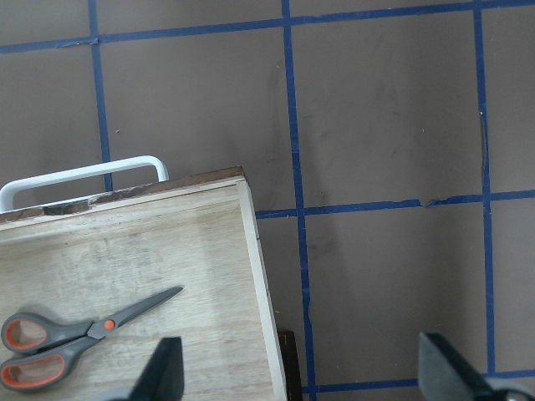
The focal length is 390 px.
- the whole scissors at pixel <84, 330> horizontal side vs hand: left
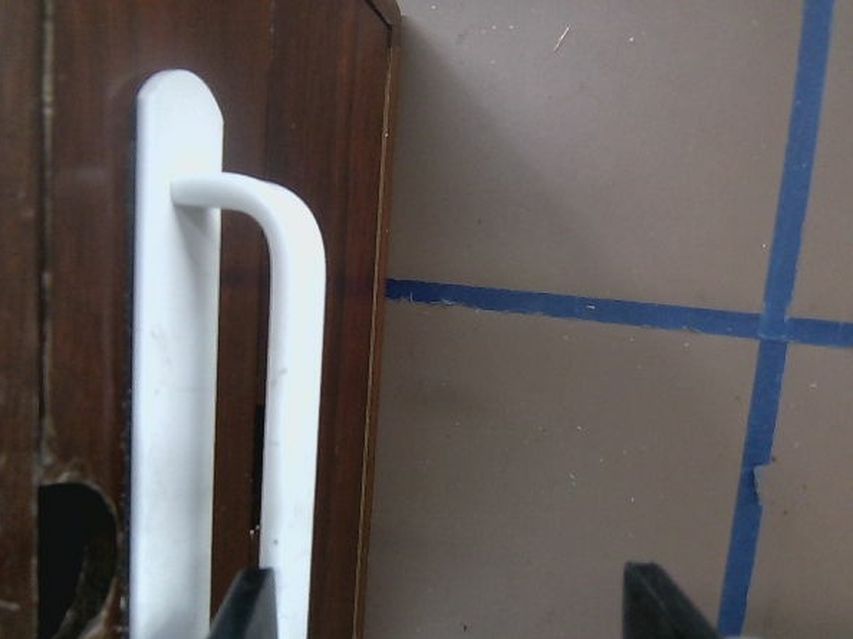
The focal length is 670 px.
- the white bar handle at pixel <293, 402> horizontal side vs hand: left
